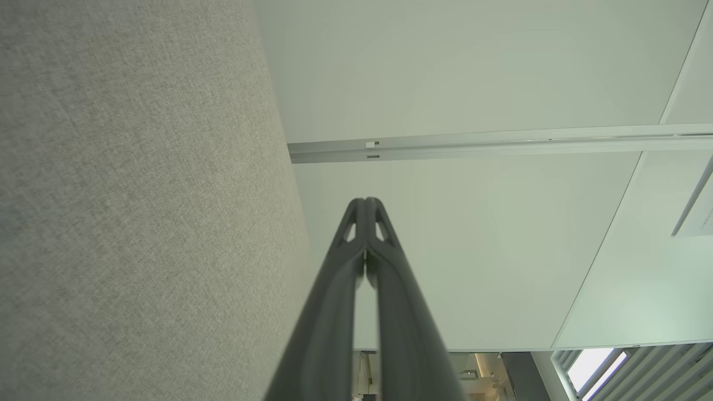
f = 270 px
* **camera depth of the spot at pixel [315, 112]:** 69.5 centimetres
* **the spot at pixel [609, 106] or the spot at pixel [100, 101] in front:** the spot at pixel [100, 101]
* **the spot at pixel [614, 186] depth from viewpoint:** 72.9 centimetres
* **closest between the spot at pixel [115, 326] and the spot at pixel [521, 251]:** the spot at pixel [115, 326]
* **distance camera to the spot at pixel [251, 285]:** 27.7 centimetres
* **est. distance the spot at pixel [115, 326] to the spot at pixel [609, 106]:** 92.7 centimetres
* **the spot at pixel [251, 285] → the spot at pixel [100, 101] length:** 20.5 centimetres
